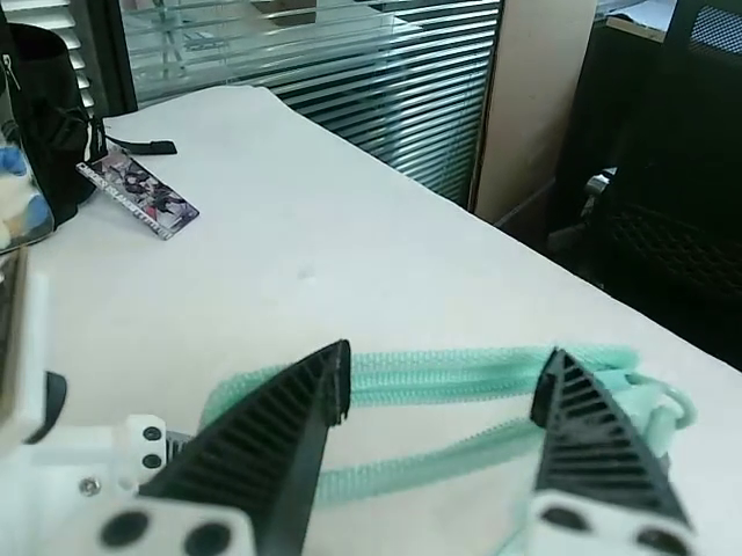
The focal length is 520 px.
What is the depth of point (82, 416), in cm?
32.9
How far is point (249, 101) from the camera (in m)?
0.678
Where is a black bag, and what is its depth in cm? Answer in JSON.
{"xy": [45, 104], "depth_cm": 42.6}
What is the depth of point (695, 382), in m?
0.417
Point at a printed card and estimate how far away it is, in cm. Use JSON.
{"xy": [139, 196], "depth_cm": 46.8}
